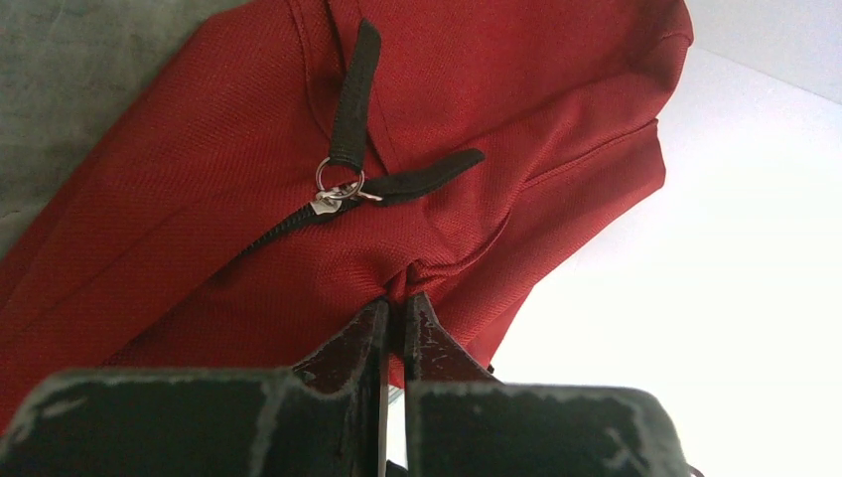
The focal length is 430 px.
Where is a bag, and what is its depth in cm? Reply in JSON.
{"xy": [191, 260], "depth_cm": 11.7}
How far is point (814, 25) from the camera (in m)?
0.494
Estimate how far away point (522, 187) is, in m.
0.191
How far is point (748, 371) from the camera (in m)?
0.647
